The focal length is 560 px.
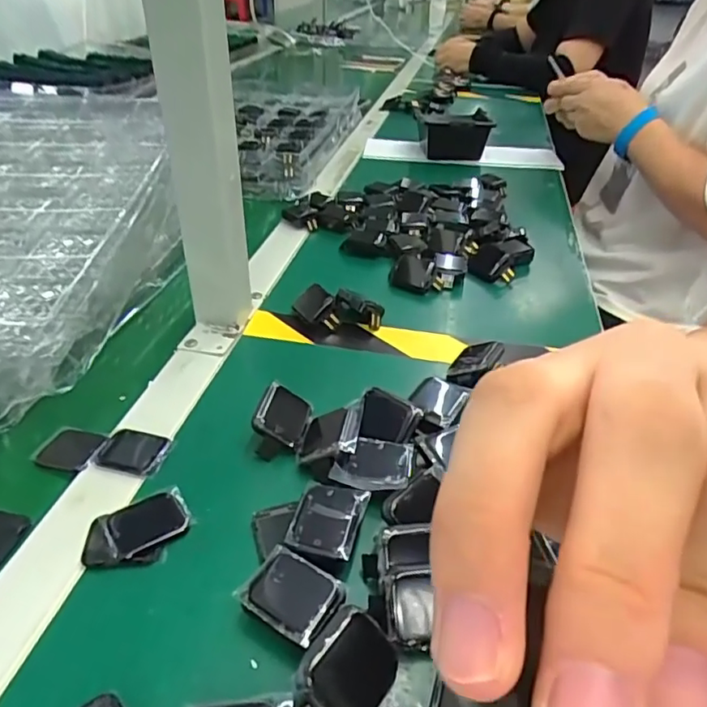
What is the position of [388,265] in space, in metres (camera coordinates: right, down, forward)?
(0.037, -0.093, 0.589)

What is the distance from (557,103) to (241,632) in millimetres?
828

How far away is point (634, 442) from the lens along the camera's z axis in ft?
0.29

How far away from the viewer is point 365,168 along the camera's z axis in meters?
0.84

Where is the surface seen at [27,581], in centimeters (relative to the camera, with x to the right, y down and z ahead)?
(-16.5, 11.6, 28.2)

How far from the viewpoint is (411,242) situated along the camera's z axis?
0.58m

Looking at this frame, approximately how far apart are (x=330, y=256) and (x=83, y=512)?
0.37 meters

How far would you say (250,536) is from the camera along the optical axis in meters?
0.31

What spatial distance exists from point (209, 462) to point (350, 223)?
14.58 inches

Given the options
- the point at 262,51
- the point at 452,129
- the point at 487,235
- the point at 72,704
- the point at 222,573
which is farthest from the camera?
the point at 262,51

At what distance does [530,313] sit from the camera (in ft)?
2.06

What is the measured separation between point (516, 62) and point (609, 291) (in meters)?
0.76

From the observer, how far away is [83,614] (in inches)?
10.66

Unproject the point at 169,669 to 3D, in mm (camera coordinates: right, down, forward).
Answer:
(-83, 143, 253)

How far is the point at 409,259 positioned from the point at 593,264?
1.425 ft

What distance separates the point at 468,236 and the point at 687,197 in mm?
297

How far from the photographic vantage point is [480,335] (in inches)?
25.30

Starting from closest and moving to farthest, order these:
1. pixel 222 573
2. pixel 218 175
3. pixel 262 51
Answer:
pixel 222 573, pixel 218 175, pixel 262 51

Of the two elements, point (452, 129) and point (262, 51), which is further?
point (262, 51)

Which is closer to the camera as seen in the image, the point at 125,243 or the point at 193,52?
the point at 193,52

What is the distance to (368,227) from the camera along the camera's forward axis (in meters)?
0.61

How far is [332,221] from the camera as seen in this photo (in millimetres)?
640
